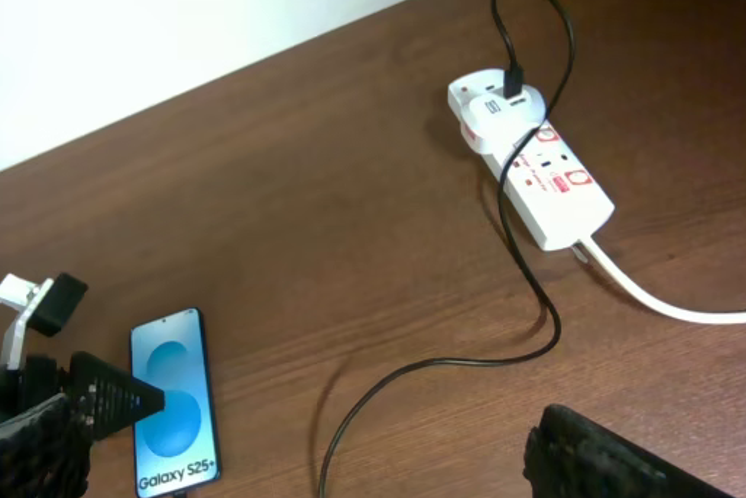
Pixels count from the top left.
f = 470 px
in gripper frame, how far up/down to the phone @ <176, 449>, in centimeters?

down 24.3

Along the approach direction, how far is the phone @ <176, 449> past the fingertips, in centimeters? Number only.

21.6

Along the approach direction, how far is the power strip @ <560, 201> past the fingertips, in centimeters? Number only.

31.3

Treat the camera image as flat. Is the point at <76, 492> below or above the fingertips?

below

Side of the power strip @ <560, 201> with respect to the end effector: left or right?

right

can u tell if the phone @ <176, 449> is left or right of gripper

left

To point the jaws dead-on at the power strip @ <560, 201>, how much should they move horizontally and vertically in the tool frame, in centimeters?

right 21.0; down 5.8

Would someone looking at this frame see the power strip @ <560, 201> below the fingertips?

no

